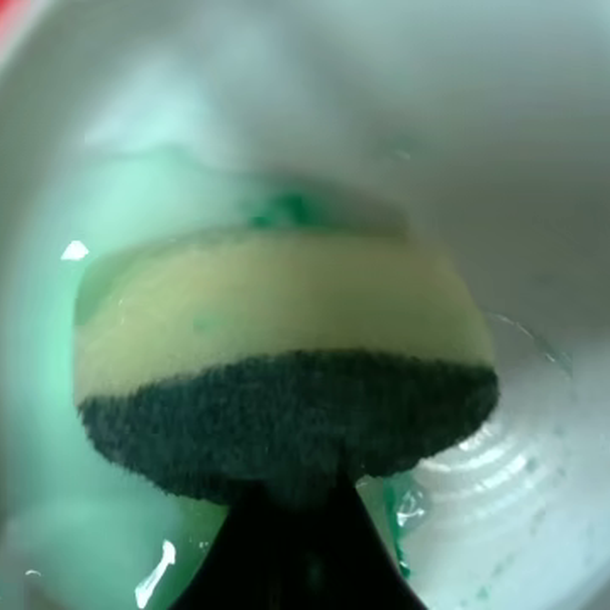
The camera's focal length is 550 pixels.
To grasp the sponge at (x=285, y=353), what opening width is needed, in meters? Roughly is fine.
0.04
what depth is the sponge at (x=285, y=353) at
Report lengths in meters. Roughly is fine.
0.09
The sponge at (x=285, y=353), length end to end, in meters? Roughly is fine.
0.07
